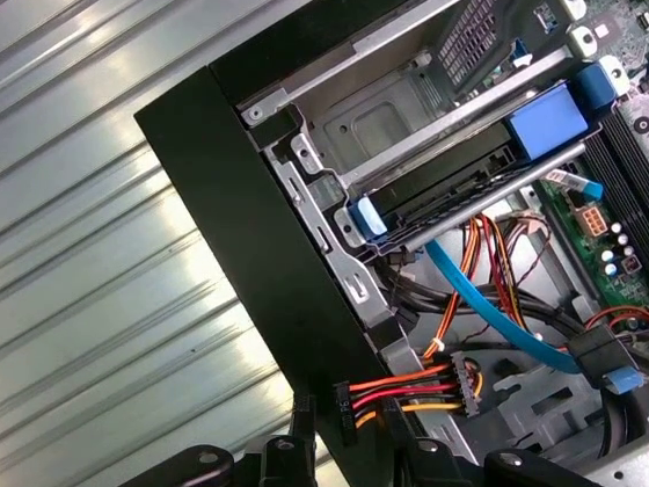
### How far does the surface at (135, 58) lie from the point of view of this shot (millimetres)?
Approx. 347 mm.

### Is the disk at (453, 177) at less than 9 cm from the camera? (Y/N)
N.

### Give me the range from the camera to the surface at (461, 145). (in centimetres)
Approx. 19.1 cm.

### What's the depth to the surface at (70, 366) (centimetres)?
Approx. 35.8 cm.

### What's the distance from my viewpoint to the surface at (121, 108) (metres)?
Approx. 0.349 m.

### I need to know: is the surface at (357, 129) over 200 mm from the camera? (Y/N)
Y.

